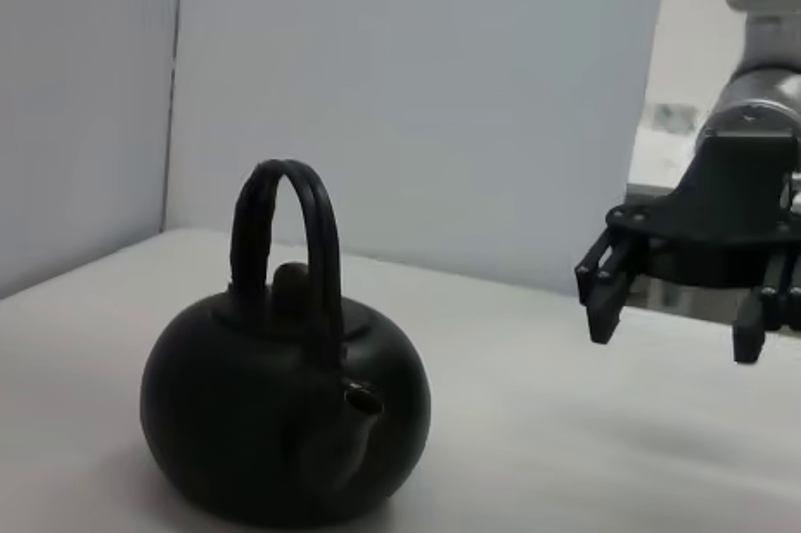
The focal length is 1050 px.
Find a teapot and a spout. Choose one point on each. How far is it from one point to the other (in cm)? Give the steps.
Teapot: at (284, 391), depth ≈ 43.6 cm
Spout: at (334, 447), depth ≈ 43.1 cm
Difference across the image ≈ 3.0 cm
Depth difference = 43.6 - 43.1 = 0.5 cm
Total distance = √(difference across the image² + depth difference²) = √(3.0² + 0.5²) = 3.0 cm
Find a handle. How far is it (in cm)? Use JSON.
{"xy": [253, 218], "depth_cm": 47.2}
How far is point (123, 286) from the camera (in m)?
0.799
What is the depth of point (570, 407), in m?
0.636
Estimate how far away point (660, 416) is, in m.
0.635
